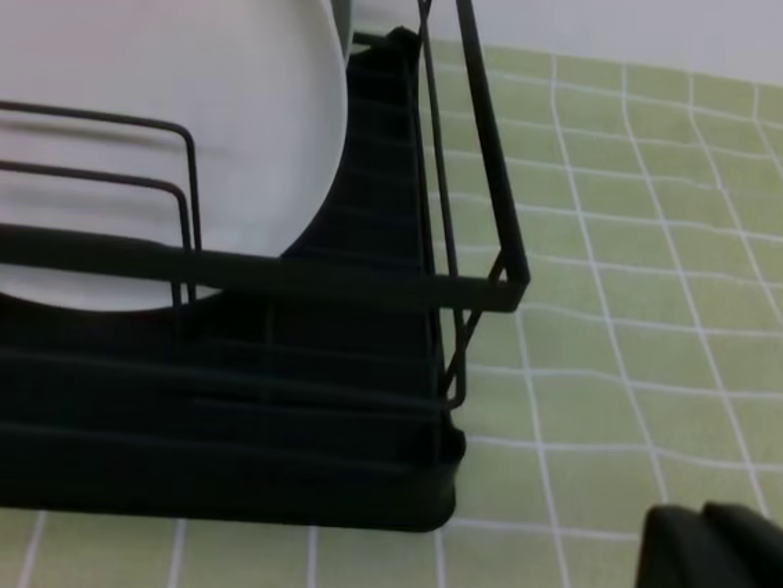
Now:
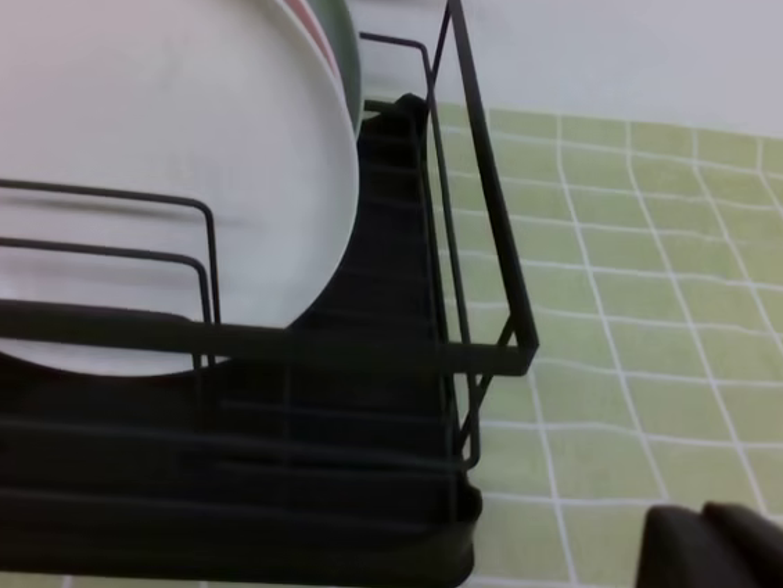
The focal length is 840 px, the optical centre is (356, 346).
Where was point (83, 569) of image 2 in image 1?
[58, 504]
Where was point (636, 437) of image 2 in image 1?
[622, 384]
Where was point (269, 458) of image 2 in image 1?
[250, 397]
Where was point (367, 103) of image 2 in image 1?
[357, 35]
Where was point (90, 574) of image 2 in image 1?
[66, 510]
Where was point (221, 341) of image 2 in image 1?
[198, 267]
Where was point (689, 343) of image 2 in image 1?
[678, 291]
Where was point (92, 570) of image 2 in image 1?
[67, 505]
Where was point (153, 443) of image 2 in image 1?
[131, 379]
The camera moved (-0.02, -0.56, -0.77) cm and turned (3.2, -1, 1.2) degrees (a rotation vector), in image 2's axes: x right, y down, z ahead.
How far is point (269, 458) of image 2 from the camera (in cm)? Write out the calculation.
Same point in image 1: (250, 397)
Lens distortion: small
With the camera's turn undone = (250, 397) rotated by (-3.2, 1, -1.2) degrees = (266, 446)
Shift in y = 446 - 458 = -12 px
Pixels from centre = 446 - 346 = 100 px
Depth = (focal length * move down - pixels from centre * move ahead) / shift = (840 * (-0.56) - 100 * (-0.77)) / (-12) = (-470.4 - (-77)) / (-12) = -393.4 / (-12) = 32.8 cm
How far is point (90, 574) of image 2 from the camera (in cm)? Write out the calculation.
Same point in image 1: (66, 510)
Lens distortion: small
With the camera's turn undone = (66, 510) rotated by (-3.2, 1, -1.2) degrees = (83, 564)
Shift in y = 564 - 574 = -10 px
Pixels from centre = 564 - 346 = 218 px
Depth = (focal length * move down - pixels from centre * move ahead) / shift = (840 * (-0.56) - 218 * (-0.77)) / (-10) = (-470.4 - (-167.86)) / (-10) = -302.54 / (-10) = 30.3 cm
